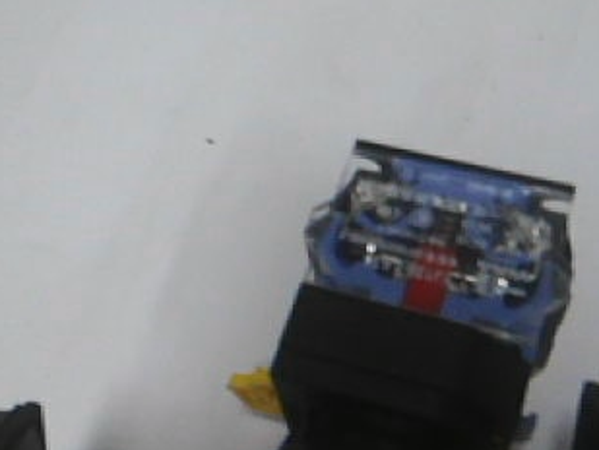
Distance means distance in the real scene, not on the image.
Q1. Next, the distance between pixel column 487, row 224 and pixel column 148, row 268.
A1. 61mm

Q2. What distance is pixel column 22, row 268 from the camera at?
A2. 166mm

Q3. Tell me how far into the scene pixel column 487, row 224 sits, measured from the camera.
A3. 133mm

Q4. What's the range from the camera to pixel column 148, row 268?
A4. 163mm

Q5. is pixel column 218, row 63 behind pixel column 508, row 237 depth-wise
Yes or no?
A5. yes

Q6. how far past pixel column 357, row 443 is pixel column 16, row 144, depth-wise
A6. 52mm

